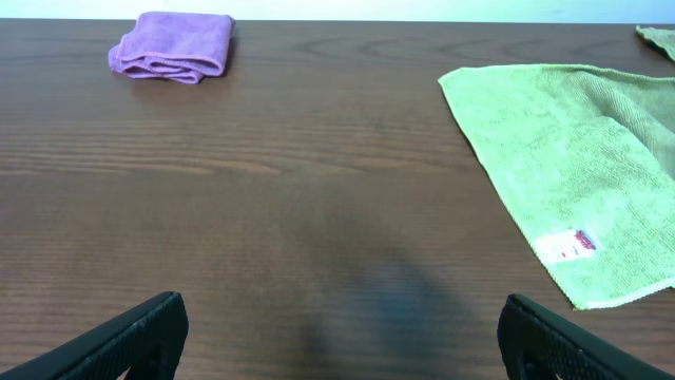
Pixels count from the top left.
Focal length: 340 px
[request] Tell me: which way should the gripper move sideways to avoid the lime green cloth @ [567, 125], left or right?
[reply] left
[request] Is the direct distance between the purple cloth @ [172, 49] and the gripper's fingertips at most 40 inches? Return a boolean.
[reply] true
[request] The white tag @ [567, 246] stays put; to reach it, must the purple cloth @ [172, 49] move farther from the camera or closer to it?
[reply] closer
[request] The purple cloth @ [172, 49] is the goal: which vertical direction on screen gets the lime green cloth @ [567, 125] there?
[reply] up
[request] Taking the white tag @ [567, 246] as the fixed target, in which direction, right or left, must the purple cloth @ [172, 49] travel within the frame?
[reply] right
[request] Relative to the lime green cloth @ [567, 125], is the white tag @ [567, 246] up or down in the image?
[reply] down
